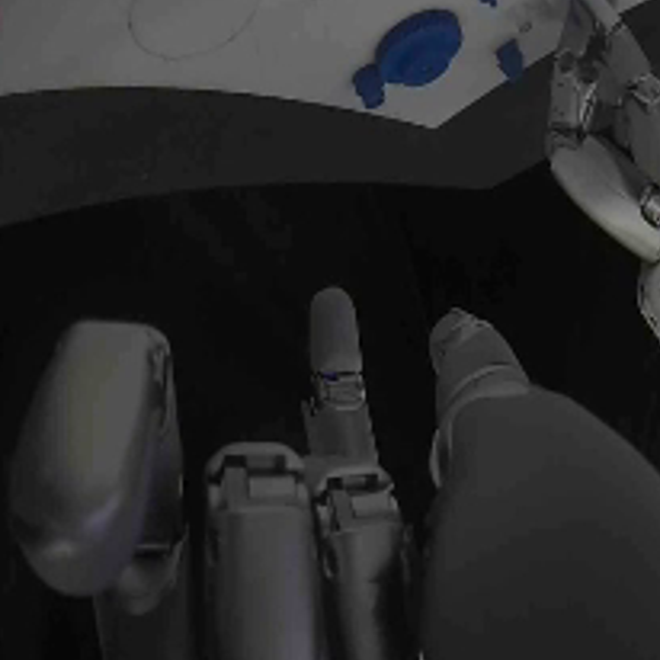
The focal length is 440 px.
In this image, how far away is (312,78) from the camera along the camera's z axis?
282 mm

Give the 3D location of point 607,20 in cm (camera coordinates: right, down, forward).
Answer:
(15.7, -16.2, 20.7)

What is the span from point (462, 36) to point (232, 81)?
6.58 inches

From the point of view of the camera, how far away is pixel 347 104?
0.328 meters

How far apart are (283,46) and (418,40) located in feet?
0.277

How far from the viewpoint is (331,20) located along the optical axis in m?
0.234

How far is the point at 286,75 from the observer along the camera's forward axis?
27.0cm

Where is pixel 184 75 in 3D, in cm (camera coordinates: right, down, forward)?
(-8.6, -11.6, 23.0)

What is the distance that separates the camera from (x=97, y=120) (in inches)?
9.06

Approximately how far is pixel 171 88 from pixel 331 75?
4.26 inches

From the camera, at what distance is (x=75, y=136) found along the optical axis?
23.1 centimetres

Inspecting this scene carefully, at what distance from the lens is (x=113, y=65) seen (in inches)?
7.73

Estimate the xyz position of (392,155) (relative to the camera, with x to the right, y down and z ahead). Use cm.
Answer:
(6.7, -16.1, 48.0)

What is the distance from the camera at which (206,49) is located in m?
0.218

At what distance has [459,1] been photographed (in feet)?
0.813

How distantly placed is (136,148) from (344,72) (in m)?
0.146
